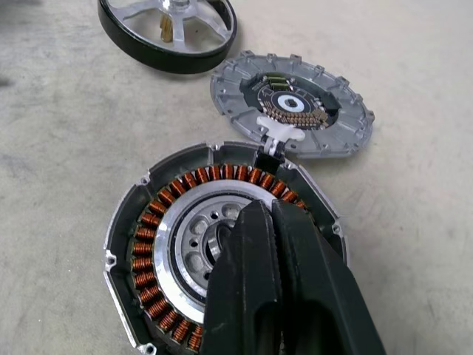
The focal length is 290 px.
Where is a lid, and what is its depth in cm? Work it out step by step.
Pixel: (276, 99)
Edge pixels: (211, 94), (374, 117)
Size in the image = √((374 - 211)² + (117 - 94)²) = 165 px
True size ≈ 9.4 cm
Depth = focal length × true size / size in the image = 290 × 9.4 / 165 = 16.5 cm
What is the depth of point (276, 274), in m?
0.061
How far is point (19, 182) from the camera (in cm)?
14.4
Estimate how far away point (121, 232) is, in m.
0.117
